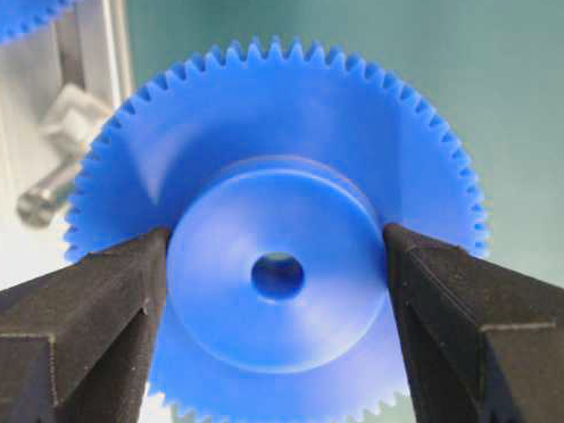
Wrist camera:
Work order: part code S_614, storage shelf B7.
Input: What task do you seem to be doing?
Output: Handling a gear, likely for assembly
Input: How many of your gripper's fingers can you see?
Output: Two
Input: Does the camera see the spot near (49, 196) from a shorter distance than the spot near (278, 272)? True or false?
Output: False.
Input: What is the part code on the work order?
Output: The part code on the work order is S_614.
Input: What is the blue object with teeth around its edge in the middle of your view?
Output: It is a blue plastic gear with a raised round hub.
